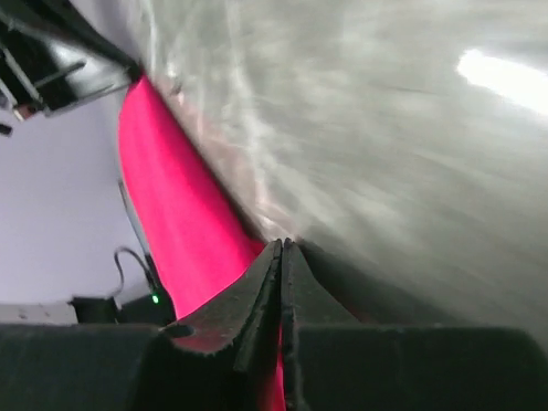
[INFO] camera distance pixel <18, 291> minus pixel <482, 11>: 84.7 centimetres
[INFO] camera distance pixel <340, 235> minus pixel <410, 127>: 3.8 centimetres
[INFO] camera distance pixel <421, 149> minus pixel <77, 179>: -74.8 centimetres
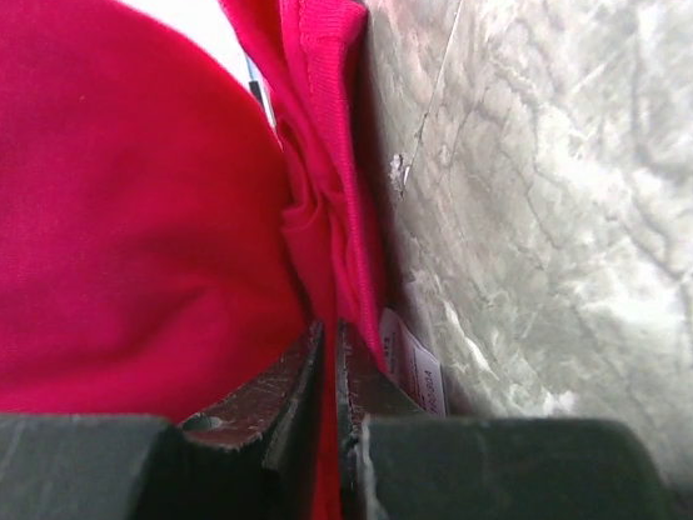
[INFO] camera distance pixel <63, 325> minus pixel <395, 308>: -2.3 centimetres
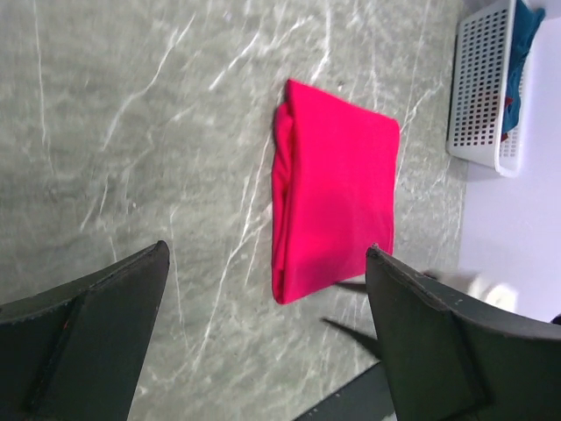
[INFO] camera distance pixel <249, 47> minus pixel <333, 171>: -7.6 centimetres
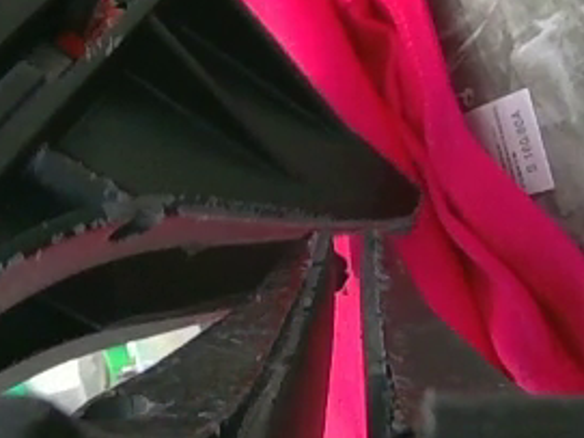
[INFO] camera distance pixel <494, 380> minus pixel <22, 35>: -7.7 centimetres
